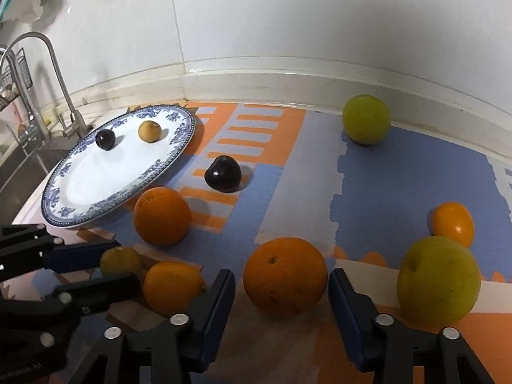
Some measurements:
1. If you set aside whichever of the small orange fruit at (285,272) and the dark round fruit at (223,176) is farther from the camera, is the dark round fruit at (223,176) what remains?
no
2. Sliding the small orange fruit at (285,272) away from the green fruit at (366,118)? Push it left or right, as the camera sees it?
left
3. Calling sorted(objects, key=lambda o: o.y) on pixel coordinates with y pointing down, which is last, the dark round fruit at (223,176) or the green fruit at (366,118)?
the dark round fruit
4. If you subtract the horizontal image position of the green fruit at (366,118) from that of the dark round fruit at (223,176), measured from the left edge, is the result positive?
no
